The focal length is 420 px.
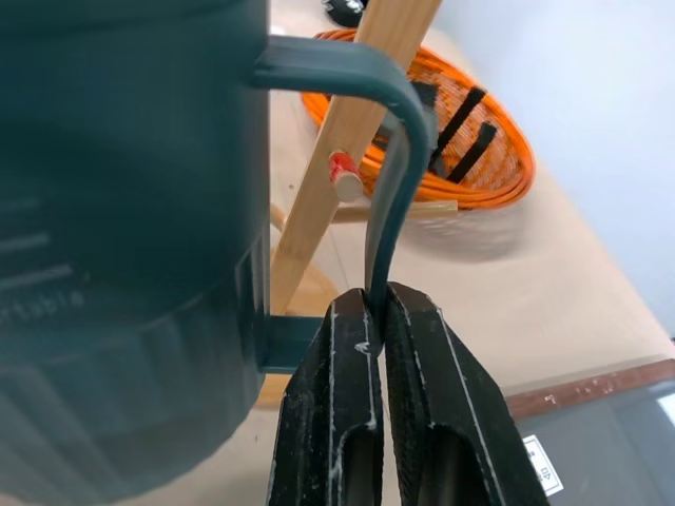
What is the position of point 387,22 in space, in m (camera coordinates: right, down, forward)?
(0.017, -0.070, 0.126)

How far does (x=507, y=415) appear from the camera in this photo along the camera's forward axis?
0.061m

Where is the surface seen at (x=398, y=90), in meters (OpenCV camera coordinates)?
(0.010, -0.026, 0.065)

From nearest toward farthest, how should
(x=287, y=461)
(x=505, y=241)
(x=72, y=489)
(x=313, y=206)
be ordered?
(x=287, y=461) < (x=72, y=489) < (x=313, y=206) < (x=505, y=241)

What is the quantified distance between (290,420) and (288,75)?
2.05 inches

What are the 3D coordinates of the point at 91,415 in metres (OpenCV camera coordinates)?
(-0.045, 0.030, 0.077)

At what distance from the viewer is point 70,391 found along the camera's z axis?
7.3 cm

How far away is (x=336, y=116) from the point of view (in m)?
0.144

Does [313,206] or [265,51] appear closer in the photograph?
[265,51]

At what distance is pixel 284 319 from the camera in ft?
0.352

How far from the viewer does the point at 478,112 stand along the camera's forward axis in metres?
0.430

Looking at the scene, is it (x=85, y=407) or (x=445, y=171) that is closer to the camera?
(x=85, y=407)

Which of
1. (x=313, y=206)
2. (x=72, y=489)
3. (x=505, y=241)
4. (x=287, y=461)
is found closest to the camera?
(x=287, y=461)

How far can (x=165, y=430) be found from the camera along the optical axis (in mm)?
89

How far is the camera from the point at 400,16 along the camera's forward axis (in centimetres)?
12.4

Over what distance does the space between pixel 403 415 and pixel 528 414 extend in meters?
0.226

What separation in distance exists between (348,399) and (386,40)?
11.3 centimetres

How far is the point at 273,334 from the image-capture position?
0.102 metres

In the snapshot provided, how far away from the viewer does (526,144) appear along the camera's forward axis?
1.302ft

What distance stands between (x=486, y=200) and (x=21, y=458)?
0.328m

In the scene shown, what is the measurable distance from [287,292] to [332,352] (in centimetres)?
14.5

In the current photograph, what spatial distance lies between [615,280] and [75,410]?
1.489ft

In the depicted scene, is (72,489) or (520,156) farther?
(520,156)
